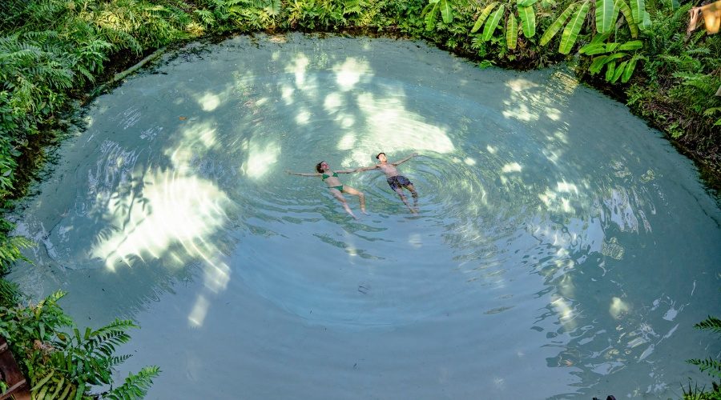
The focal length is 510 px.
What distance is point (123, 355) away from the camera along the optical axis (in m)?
4.77

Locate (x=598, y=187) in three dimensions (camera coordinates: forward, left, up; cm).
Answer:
(759, -354, 19)

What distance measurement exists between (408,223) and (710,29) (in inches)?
170

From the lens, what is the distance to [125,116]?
337 inches

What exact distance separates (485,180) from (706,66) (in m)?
4.99

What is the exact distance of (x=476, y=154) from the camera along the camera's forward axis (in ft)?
26.4

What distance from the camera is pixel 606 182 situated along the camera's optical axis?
771 centimetres

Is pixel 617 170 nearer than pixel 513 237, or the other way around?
pixel 513 237

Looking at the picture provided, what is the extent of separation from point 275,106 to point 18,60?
408 centimetres

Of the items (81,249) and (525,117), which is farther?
(525,117)

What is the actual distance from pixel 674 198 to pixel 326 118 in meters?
5.53

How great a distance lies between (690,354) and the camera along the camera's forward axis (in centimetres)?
549

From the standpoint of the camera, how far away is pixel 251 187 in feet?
23.7

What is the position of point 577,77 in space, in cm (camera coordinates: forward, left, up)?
(1015, -432, 245)

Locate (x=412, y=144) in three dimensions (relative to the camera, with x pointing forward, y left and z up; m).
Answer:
(8.26, -0.85, 0.90)

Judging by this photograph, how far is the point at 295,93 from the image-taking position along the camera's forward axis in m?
9.41

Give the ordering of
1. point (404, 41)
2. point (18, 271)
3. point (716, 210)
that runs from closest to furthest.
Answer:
point (18, 271), point (716, 210), point (404, 41)

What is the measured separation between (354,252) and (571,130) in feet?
15.7

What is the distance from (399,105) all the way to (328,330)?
4.90 m

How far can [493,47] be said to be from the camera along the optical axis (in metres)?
10.6

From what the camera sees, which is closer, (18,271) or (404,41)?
(18,271)

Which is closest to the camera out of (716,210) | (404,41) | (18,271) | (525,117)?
(18,271)

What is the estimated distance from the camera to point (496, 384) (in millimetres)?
5133
